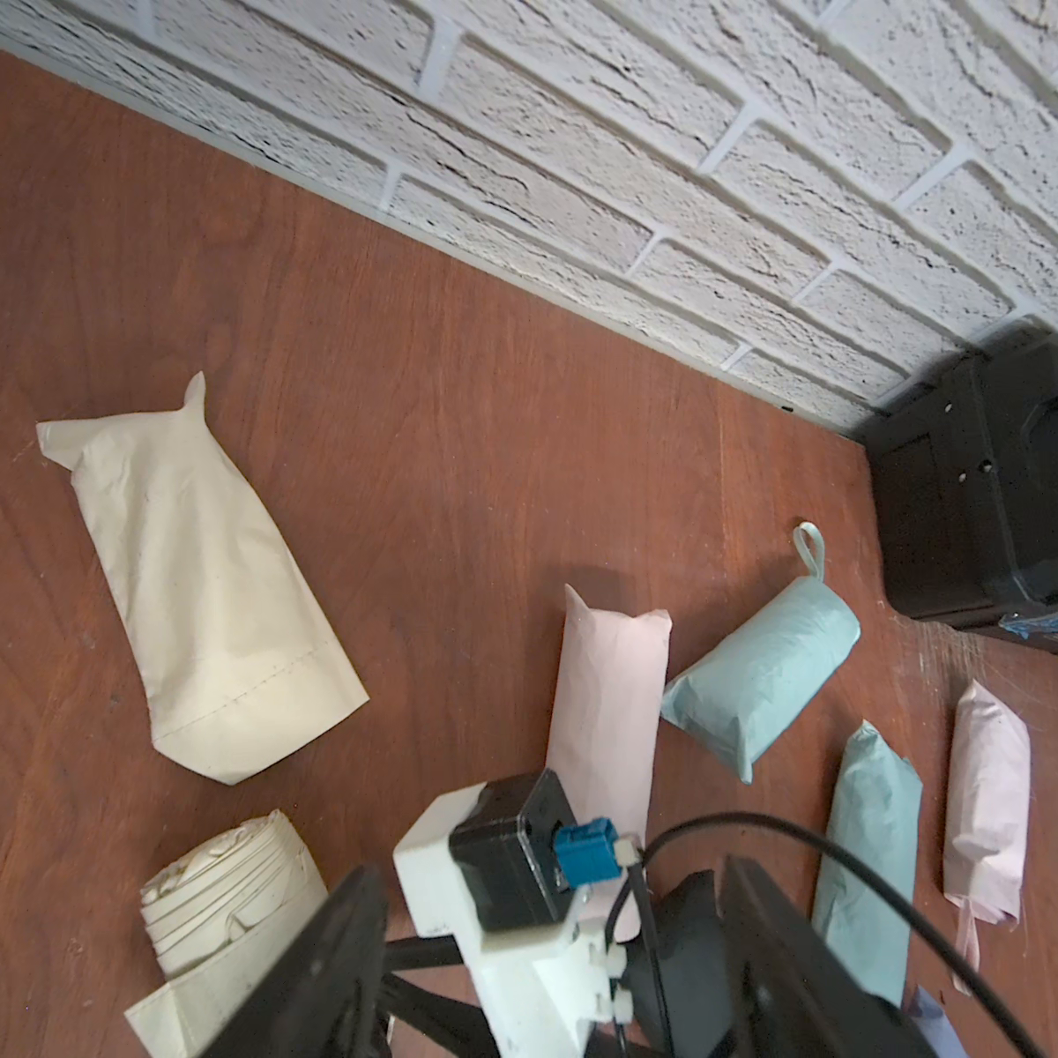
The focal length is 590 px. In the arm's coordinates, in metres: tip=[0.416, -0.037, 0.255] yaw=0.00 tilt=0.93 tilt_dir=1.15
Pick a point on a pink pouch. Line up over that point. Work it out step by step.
Pink pouch: pixel (603, 729)
Spot straight below the gripper: (328, 811)
Offset right in the picture: about 0.134 m
Offset up in the picture: about 0.037 m
Picture right, in the arm's axes = (cos(yaw), sin(yaw)) = (cos(0.00), sin(0.00)) = (1.000, 0.000)
Picture up, in the arm's axes = (-sin(yaw), cos(yaw)) = (0.000, 1.000)
Move = offset right * picture right + offset up * picture up = 0.134 * (1.000, 0.000) + 0.037 * (0.000, 1.000) = (0.134, 0.037) m
New position = tip + move = (0.416, -0.037) + (0.134, 0.037) = (0.550, 0.000) m
Distance to move = sqrt(0.134^2 + 0.037^2) = 0.139 m
Lined up before moving (within 0.02 m)? 0.139 >= 0.02, so no
